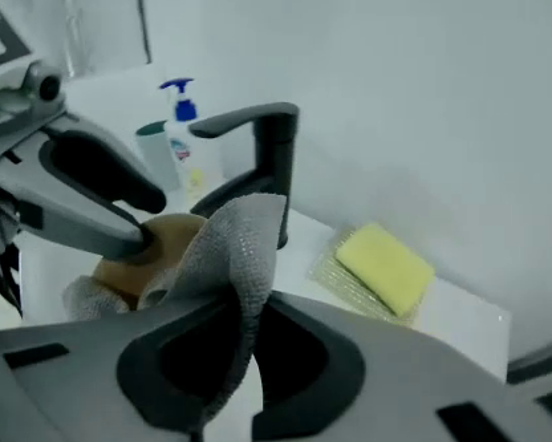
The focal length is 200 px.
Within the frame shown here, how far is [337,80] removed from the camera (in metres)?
0.19

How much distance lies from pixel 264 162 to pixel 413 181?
0.17m

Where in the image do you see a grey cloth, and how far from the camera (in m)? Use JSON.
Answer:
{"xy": [239, 235], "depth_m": 0.101}

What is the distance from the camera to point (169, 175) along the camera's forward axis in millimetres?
327

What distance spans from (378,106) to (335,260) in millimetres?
177

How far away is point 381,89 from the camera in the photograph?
0.17m

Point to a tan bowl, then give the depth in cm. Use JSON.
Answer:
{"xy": [167, 243], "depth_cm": 12.7}

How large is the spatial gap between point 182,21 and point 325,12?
0.30 meters

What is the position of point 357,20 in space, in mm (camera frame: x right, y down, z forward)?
(91, -194, 136)

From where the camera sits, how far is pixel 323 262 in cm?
24.0

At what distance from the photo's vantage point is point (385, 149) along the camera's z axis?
20.4 centimetres

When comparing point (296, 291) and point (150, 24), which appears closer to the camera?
point (296, 291)

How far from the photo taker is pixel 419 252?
0.800ft

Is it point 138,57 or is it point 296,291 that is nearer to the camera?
point 296,291

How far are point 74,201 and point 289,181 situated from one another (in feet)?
0.58

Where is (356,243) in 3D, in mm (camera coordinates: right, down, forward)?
(89, 26, 221)

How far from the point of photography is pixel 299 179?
30.4cm

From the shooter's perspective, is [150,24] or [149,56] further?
[149,56]

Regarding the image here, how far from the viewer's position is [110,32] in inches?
9.83
